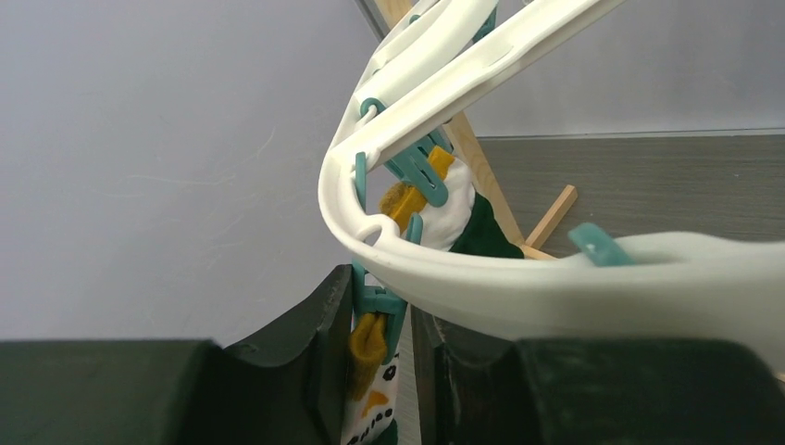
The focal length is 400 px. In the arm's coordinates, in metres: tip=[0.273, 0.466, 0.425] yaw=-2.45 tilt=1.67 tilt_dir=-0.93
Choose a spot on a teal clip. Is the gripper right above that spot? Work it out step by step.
Teal clip: pixel (374, 298)
Spot straight below the gripper: (379, 276)
Offset right in the image ≈ 0.003 m
Offset up in the image ≈ -0.017 m
Image right, in the arm's axes = (cos(yaw), sin(yaw)) = (cos(-2.45), sin(-2.45)) = (-0.770, -0.638)
Image up, in the arm's axes = (-sin(yaw), cos(yaw)) = (0.638, -0.770)
Move = offset right · image right + offset up · image up = 0.003 · (-0.770, -0.638) + (-0.017) · (0.638, -0.770) = (-0.013, 0.011) m
Goal = tip + move = (0.273, 0.466) + (-0.013, 0.011) = (0.260, 0.477) m
Length of the move = √((-0.013)² + 0.011²) = 0.017 m
Lined up (within 0.02 m)? 0.017 < 0.02, so yes
